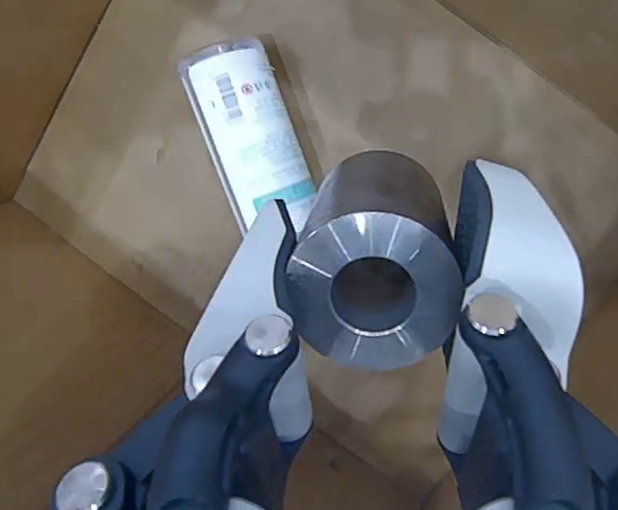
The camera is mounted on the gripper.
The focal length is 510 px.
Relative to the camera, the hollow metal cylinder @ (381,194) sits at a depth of 108 millimetres.
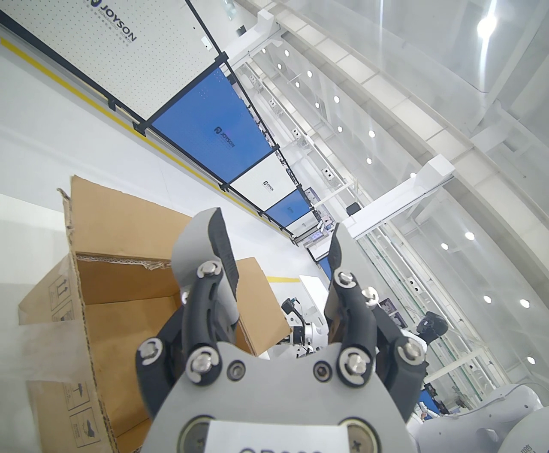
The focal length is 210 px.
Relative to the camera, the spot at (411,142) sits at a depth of 5131 millimetres.
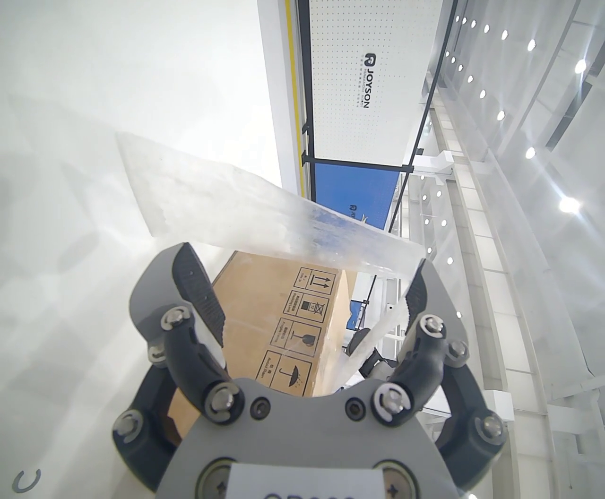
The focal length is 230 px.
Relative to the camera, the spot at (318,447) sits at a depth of 51 millimetres.
